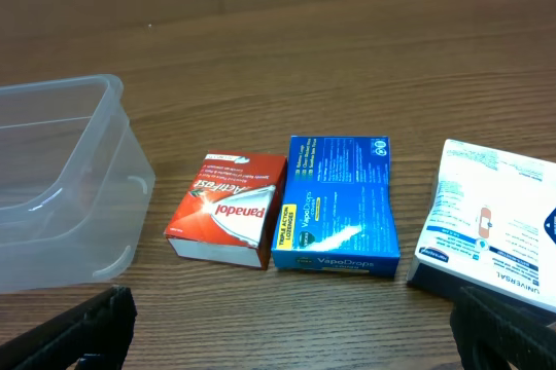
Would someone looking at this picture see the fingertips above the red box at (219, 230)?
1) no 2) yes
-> 1
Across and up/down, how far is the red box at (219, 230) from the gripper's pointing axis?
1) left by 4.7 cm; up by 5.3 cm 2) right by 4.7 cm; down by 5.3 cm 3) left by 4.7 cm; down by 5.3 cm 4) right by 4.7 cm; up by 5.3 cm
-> 3
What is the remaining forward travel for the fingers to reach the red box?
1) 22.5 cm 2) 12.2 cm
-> 2
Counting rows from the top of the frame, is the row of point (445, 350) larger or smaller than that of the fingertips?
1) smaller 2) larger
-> 2
